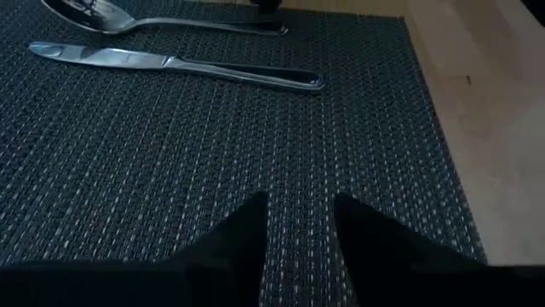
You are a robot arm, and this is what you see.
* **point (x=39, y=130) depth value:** 6 inches
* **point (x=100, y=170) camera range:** 6 inches
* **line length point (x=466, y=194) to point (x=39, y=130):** 10 inches
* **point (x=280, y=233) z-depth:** 5 inches
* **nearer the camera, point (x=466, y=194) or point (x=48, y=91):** Point (x=466, y=194)
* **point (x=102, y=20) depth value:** 8 inches
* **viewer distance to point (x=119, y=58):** 8 inches
